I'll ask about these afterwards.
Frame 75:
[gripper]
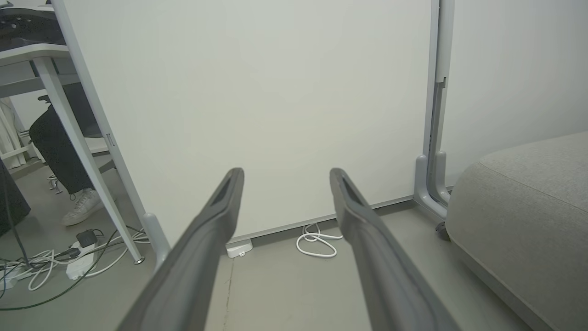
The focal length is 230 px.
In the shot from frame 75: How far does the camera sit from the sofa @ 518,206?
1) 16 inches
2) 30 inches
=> 1) 16 inches
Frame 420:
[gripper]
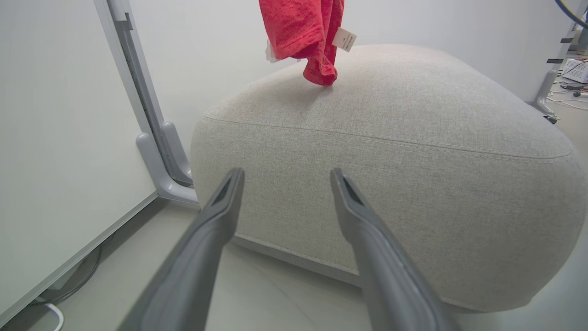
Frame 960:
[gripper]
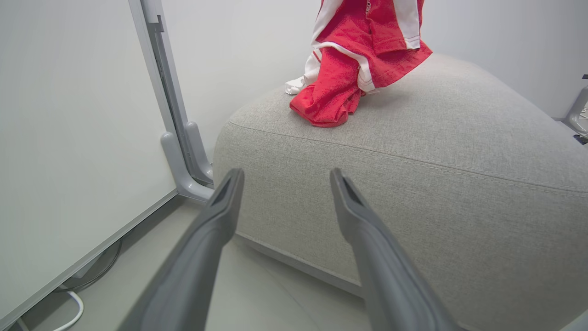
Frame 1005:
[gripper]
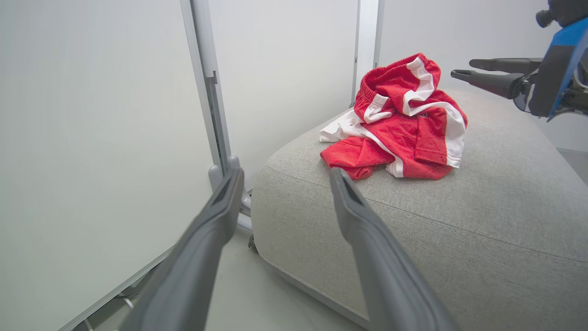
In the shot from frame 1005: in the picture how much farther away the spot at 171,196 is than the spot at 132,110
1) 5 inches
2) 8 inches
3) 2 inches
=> 1) 5 inches
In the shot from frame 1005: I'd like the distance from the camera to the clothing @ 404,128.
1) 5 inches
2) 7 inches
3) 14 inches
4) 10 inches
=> 3) 14 inches
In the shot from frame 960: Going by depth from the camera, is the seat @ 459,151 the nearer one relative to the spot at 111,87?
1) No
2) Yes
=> 2) Yes
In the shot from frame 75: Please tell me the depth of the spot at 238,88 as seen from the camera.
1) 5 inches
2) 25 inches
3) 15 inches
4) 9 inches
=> 2) 25 inches
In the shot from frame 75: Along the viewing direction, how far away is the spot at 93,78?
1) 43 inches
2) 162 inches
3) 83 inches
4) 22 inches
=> 4) 22 inches
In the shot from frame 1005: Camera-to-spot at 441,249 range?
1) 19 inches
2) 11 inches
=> 2) 11 inches
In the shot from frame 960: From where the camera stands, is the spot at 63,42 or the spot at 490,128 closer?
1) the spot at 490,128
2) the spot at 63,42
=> 1) the spot at 490,128
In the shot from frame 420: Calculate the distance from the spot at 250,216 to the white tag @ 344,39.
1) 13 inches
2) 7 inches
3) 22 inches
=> 1) 13 inches
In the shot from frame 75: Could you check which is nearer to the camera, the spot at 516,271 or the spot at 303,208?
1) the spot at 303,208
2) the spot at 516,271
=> 2) the spot at 516,271
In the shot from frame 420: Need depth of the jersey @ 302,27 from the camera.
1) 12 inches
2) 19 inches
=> 1) 12 inches
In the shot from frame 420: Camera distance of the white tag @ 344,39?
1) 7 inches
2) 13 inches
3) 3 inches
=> 2) 13 inches
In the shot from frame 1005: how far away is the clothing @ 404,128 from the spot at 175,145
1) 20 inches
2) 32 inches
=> 1) 20 inches
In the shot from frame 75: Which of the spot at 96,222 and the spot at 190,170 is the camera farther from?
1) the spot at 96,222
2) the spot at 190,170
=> 1) the spot at 96,222
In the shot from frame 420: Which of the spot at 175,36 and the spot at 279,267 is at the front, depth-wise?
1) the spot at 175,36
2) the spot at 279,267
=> 2) the spot at 279,267
